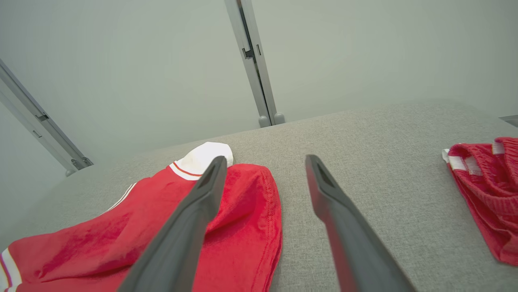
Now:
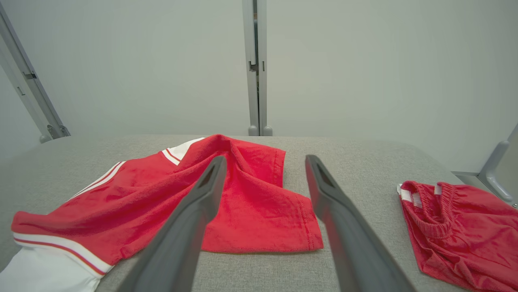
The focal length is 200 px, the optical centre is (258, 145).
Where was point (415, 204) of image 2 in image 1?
[471, 172]
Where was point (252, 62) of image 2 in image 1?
[246, 49]
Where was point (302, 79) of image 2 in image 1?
[304, 53]
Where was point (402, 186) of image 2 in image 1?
[450, 152]
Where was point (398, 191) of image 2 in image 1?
[445, 158]
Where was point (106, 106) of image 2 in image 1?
[117, 129]
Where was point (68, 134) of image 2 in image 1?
[91, 163]
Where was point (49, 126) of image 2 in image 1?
[73, 160]
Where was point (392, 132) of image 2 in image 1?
[419, 87]
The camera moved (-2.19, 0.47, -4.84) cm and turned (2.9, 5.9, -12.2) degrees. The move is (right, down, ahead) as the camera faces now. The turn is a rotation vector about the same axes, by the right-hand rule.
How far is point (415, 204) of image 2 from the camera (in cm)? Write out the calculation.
Same point in image 1: (471, 172)
Lens distortion: too large to triangulate
Depth by eye ≈ 29.5 cm
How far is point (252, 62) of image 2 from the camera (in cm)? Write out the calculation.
Same point in image 1: (246, 49)
Lens distortion: small
With the camera's turn undone = (246, 49) rotated by (-2.9, -5.9, 12.2) degrees = (245, 58)
Disparity in x = 245 - 252 = -7 px, too small to triangulate
Depth by eye ≈ 75.6 cm
